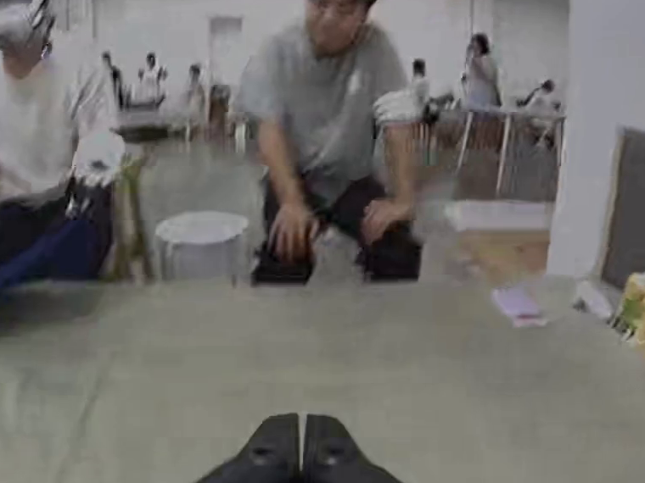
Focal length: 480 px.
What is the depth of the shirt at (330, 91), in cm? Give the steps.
True size ≈ 42.4 cm
Edges: (280, 31), (374, 144)
Size in pixels = √((374 - 280)² + (144 - 31)²) = 147 px
Distance from the camera = focal length · true size / size in pixels = 480 · 42.4 / 147 = 138.4 cm
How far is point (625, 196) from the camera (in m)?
0.982
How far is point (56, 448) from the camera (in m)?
0.522
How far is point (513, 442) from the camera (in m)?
0.553
